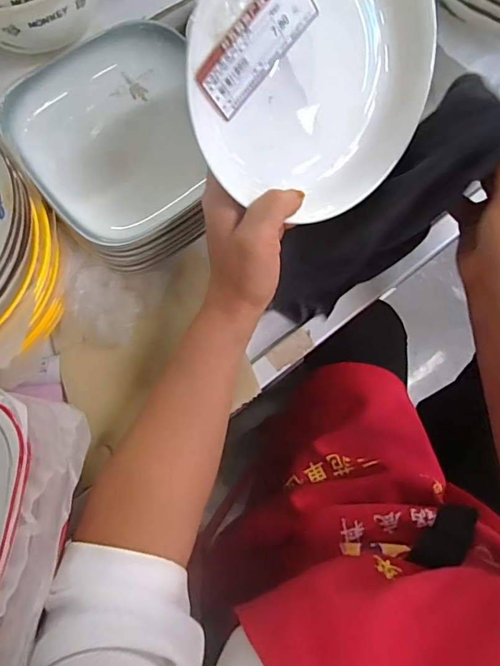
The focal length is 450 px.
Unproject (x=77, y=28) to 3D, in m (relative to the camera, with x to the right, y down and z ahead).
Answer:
(-0.151, -0.265, 0.347)

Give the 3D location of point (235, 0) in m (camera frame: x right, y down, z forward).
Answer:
(-0.008, -0.194, 0.235)

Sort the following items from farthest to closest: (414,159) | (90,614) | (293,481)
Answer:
(293,481), (414,159), (90,614)

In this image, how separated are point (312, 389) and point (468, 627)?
0.28 metres

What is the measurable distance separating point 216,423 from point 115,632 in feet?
0.41

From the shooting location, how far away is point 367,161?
33.4cm

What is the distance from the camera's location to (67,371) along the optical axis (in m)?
0.39

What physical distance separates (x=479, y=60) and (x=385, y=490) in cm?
39.5

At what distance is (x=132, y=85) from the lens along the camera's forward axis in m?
0.37

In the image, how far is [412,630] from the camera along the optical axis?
27.8cm

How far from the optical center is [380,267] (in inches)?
15.17

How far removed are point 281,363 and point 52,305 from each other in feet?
0.63

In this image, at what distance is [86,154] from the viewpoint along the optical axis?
1.193 ft

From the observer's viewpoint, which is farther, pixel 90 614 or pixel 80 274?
pixel 80 274

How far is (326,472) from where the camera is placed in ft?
1.63

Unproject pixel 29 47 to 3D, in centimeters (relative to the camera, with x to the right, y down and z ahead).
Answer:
(-18.5, -23.9, 33.3)

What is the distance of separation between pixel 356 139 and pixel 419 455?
13.33 inches

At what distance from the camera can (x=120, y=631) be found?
0.913ft

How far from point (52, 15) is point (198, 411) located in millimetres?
321

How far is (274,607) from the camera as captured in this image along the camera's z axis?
304 millimetres

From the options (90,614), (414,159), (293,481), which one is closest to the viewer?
(90,614)

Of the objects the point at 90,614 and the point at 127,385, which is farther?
the point at 127,385

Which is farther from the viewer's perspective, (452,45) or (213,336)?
(452,45)
